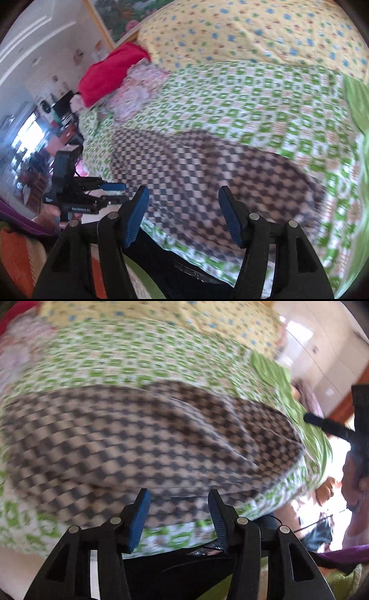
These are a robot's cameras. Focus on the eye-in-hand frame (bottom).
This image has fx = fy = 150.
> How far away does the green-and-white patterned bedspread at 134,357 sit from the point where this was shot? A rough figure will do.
35 cm or so.
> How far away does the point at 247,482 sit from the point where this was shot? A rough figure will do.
24 cm or so.
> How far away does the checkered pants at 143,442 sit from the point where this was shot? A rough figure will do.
21 cm or so.
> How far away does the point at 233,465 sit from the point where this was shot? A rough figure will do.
25 cm or so.
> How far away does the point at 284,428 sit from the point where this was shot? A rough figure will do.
29 cm or so.
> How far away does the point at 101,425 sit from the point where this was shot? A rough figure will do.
20 cm or so.
